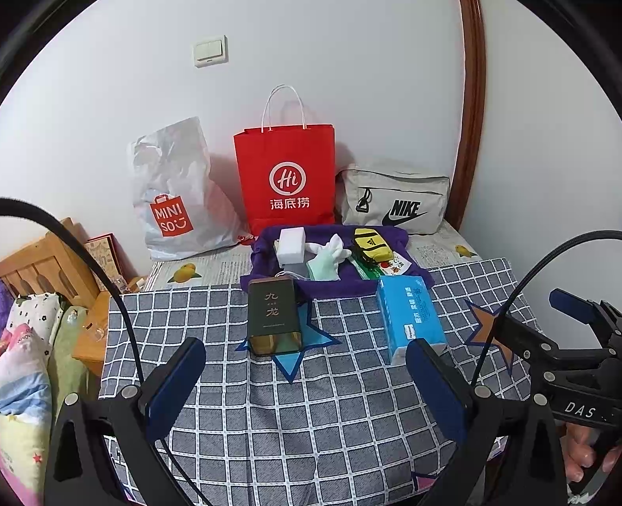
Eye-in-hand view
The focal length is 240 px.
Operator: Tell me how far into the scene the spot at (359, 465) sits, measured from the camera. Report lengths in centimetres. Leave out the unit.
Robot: 21.6
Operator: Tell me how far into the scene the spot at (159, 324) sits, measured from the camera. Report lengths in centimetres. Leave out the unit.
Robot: 39.2
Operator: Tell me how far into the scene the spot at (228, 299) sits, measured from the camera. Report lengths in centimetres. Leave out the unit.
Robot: 44.2
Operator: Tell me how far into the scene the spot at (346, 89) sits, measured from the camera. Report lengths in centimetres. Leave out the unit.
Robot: 55.9
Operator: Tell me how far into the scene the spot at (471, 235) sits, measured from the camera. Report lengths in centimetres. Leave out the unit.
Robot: 76.5
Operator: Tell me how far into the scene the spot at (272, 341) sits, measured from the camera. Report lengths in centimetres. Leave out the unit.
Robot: 33.8
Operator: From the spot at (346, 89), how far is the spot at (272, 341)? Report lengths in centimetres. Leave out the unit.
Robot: 64.7
